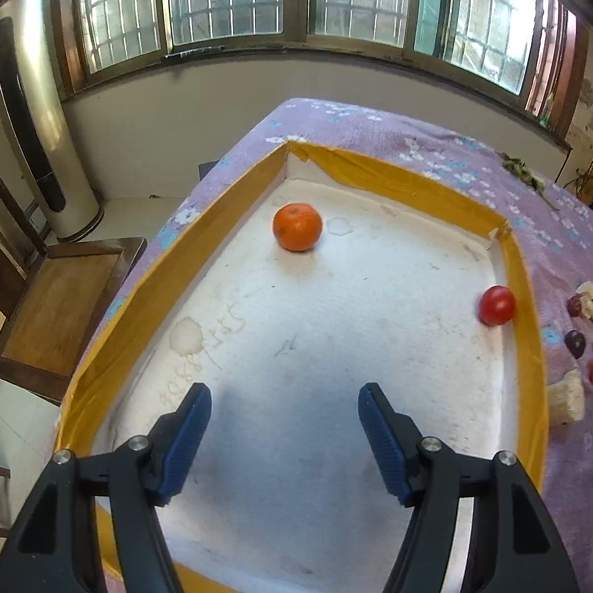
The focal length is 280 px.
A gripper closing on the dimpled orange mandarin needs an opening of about 35 mm.
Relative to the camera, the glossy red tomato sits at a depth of 157 mm.
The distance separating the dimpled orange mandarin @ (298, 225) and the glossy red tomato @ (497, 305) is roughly 154 mm.
